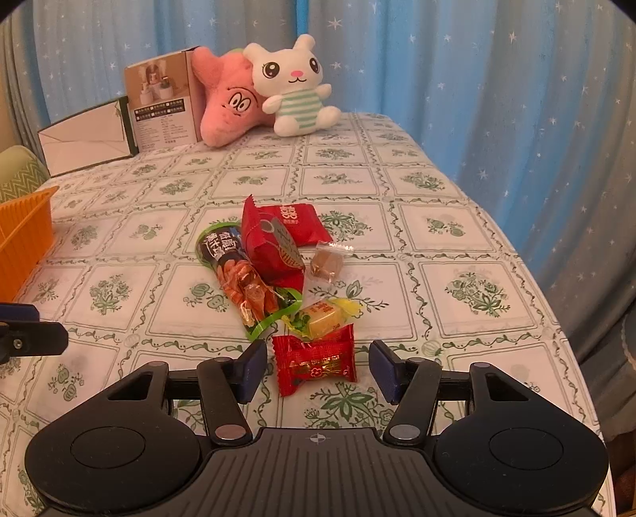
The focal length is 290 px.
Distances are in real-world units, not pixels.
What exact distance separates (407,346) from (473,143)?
67.4 cm

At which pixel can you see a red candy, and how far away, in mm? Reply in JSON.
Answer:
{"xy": [317, 364], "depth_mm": 154}

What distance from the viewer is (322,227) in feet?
0.833

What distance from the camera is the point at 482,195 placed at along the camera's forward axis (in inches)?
26.81

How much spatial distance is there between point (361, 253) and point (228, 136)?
322 millimetres

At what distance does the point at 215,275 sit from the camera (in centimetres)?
22.5

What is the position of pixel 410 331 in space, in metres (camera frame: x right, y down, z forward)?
(0.061, 0.036, 0.184)

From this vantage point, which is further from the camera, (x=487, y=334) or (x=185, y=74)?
(x=185, y=74)

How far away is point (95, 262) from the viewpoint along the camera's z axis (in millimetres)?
241

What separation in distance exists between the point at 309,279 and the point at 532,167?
744 millimetres

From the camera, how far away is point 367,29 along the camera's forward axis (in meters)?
0.461

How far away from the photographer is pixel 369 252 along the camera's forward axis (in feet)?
0.789

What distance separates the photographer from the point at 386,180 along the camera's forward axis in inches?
12.90

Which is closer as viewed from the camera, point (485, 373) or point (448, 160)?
point (485, 373)

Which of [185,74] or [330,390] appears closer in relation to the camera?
[330,390]

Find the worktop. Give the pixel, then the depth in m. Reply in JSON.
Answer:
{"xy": [456, 286], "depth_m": 0.210}

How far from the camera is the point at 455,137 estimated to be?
2.077 feet

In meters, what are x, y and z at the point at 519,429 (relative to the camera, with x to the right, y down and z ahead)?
(0.046, 0.035, 0.049)

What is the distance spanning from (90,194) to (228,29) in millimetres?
539
